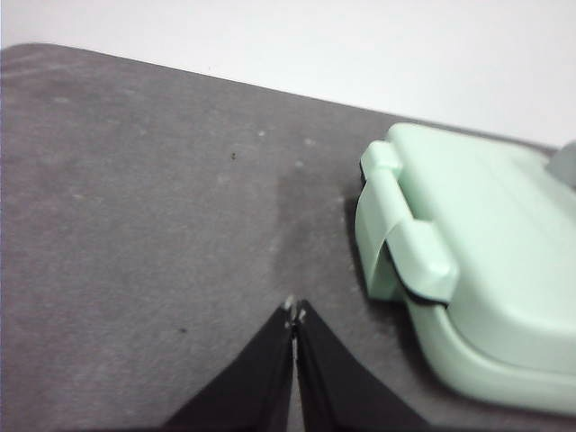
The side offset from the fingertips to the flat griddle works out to 0.104 m right.
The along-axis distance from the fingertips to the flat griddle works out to 0.095 m.
